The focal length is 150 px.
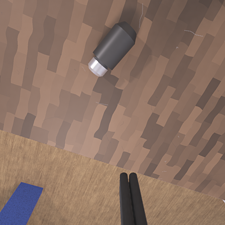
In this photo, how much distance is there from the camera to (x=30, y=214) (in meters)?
1.159

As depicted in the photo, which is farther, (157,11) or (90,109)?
(90,109)

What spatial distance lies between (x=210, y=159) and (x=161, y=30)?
0.602ft

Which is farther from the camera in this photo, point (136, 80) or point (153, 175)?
point (153, 175)

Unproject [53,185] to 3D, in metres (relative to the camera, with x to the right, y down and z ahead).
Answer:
(-0.546, 0.671, 1.389)

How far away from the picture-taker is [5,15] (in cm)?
14.8

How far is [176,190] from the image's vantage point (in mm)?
1438

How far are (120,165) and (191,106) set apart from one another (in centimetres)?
12.2

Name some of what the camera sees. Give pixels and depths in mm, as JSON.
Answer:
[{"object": "plug", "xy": [112, 48], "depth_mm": 136}]

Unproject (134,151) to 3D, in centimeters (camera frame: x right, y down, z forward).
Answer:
(2.9, 5.2, 20.7)

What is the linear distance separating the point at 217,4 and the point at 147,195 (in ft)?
5.273

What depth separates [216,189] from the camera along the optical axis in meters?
0.235

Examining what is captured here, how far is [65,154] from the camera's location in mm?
1268

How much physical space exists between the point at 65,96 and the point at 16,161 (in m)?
1.406

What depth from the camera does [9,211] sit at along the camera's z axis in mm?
1125

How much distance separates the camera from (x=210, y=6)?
14.8 centimetres

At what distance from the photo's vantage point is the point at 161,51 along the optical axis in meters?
0.162

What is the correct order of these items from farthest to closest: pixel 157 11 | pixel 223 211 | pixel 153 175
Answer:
1. pixel 223 211
2. pixel 153 175
3. pixel 157 11
